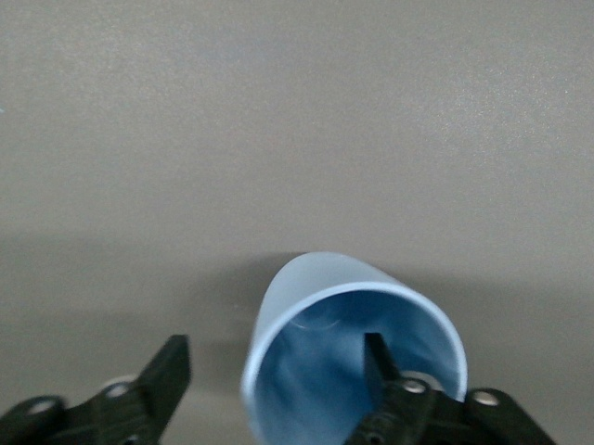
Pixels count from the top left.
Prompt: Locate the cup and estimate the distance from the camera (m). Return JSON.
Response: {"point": [316, 283], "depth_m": 0.149}

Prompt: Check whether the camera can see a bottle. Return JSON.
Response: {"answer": false}

